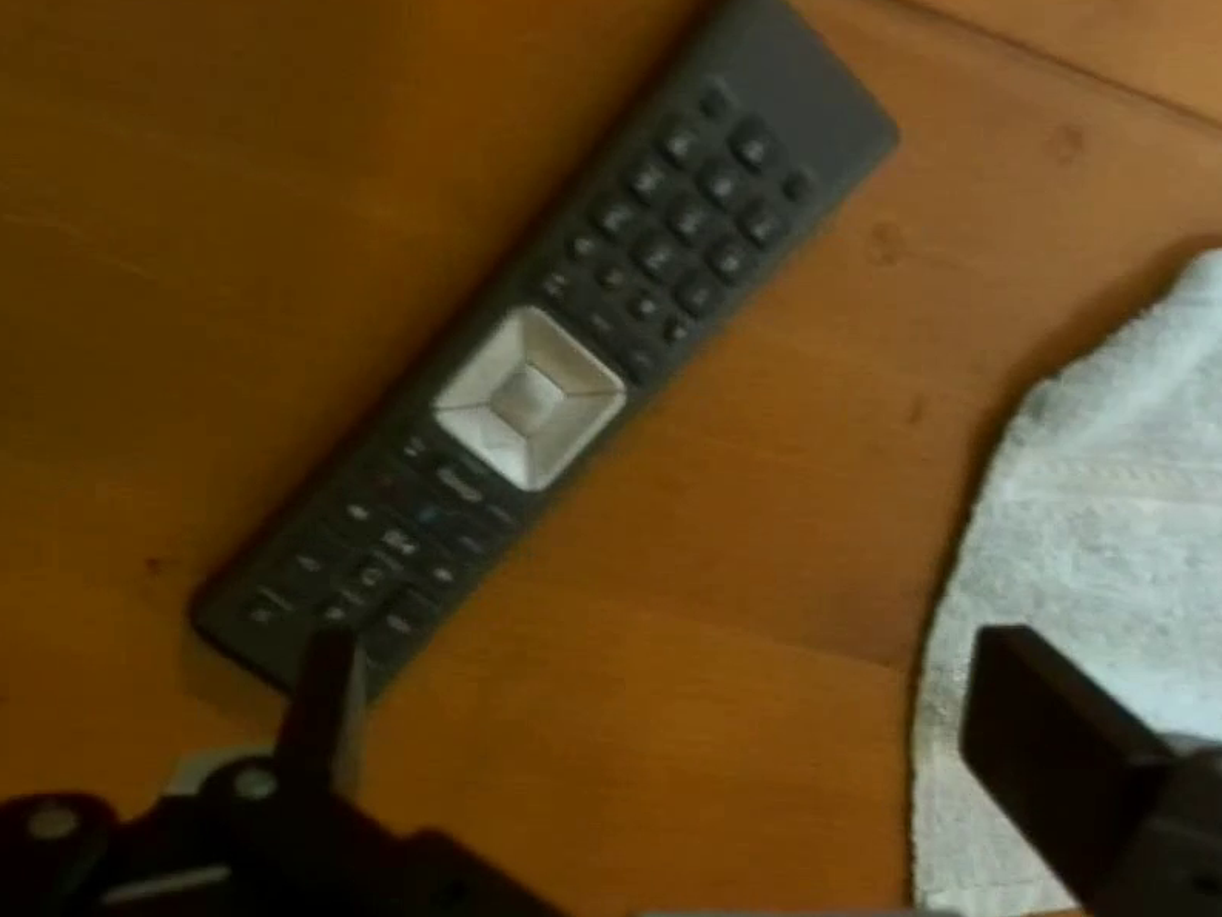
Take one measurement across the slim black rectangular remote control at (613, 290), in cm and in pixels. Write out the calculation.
Actual size: about 18.7 cm
Opposite edges: (276, 685), (823, 46)
Size in pixels = sqrt((823 - 276)^2 + (685 - 46)^2) = 841 px
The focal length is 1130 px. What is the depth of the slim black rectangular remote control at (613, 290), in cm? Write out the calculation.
Depth = focal length * actual size / size in pixels = 1130 * 18.7 / 841 = 25.1 cm
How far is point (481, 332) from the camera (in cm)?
24.6
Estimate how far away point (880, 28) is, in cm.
24.8
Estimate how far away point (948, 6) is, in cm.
24.8
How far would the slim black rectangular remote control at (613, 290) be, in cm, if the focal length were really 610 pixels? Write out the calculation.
Depth = focal length * actual size / size in pixels = 610 * 18.7 / 841 = 13.6 cm
